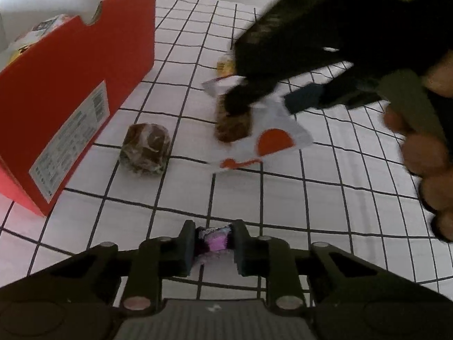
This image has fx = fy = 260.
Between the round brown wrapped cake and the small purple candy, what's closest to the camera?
The small purple candy.

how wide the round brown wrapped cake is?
0.034 m.

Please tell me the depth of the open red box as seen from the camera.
0.150 m.

